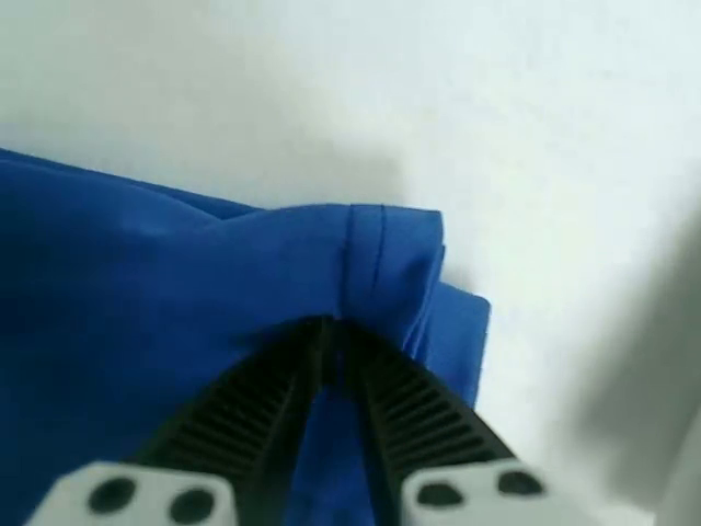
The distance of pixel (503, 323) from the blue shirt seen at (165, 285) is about 3.5 inches.
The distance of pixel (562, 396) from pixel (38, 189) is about 5.8 inches.
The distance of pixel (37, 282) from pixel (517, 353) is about 5.0 inches.
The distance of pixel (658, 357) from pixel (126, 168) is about 6.0 inches.
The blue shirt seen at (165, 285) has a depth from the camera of 4.8 inches.
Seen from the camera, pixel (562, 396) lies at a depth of 5.6 inches.
